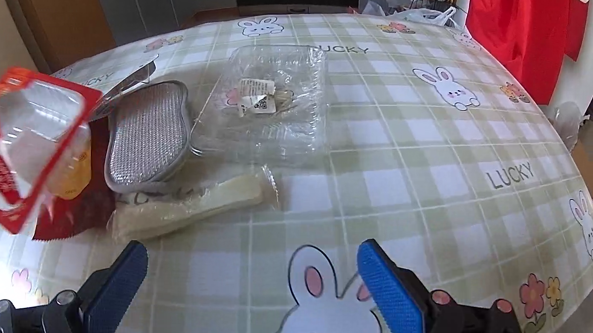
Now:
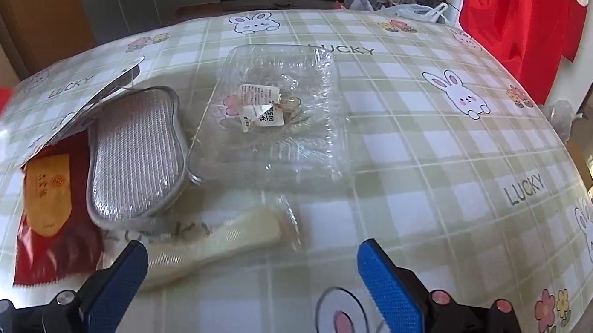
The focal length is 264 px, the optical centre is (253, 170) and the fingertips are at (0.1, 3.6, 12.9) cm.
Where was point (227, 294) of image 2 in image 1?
[213, 245]
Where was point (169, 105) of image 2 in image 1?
[179, 95]
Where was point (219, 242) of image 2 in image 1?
[211, 201]
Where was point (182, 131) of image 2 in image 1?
[188, 116]
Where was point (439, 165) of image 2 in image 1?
[418, 148]
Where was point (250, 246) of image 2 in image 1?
[236, 204]
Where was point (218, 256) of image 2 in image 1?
[209, 213]
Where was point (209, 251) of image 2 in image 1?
[202, 207]
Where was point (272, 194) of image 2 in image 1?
[259, 165]
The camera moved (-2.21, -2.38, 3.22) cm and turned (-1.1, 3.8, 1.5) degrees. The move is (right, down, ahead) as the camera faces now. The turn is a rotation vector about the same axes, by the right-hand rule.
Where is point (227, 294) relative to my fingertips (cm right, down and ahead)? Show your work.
Match in image 1: (213, 245)
Lens distortion: too large to triangulate
Depth ≈ 14.3 cm
Right of the camera ≈ -1.6 cm
Down from the camera ≈ 7.4 cm
From the fingertips = (right, down, depth) − fingertips = (-1.6, 7.4, 14.3) − (0.1, 3.6, 12.9) = (-1.7, 3.8, 1.4) cm
Would the fingertips close on that exact spot? no
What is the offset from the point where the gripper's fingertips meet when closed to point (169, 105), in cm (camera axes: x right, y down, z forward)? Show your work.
Match in image 1: (179, 95)
Lens distortion: too large to triangulate
Depth ≈ 22.8 cm
Right of the camera ≈ -7.7 cm
Down from the camera ≈ -6.0 cm
From the fingertips = (right, down, depth) − fingertips = (-7.7, -6.0, 22.8) − (0.1, 3.6, 12.9) = (-7.8, -9.6, 9.9) cm
Would the fingertips close on that exact spot? no
